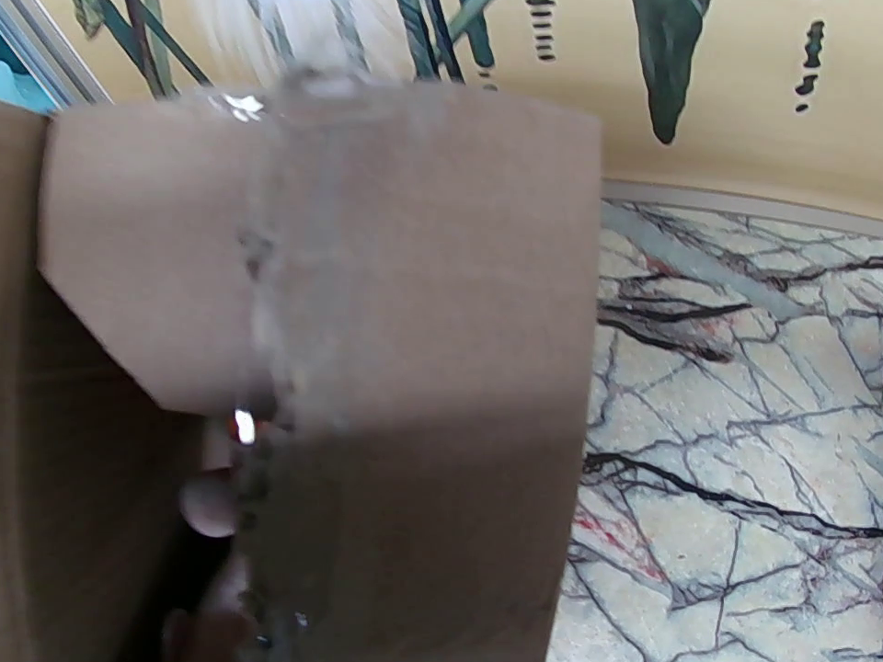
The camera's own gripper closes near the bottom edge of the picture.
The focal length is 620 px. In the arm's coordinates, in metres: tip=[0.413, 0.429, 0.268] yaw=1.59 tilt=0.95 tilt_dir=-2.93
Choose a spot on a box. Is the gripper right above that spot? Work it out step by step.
Box: at (425, 284)
Going straight down, the gripper lands at: (431, 652)
Gap right in the image ≈ 0.006 m
Gap up in the image ≈ 0.060 m
Image right, in the arm's axes = (cos(yaw), sin(yaw)) = (cos(1.59), sin(1.59)) = (-0.019, 1.000)
Image up, in the arm's axes = (-sin(yaw), cos(yaw)) = (-1.000, -0.019)
Move = gap right × image right + gap up × image up = 0.006 × (-0.019, 1.000) + 0.060 × (-1.000, -0.019) = (-0.060, 0.005) m
New position = tip + move = (0.413, 0.429) + (-0.060, 0.005) = (0.353, 0.434) m
Distance to move = √((-0.060)² + 0.005²) = 0.060 m
Lined up (within 0.02 m)? 0.060 ≥ 0.02, so no
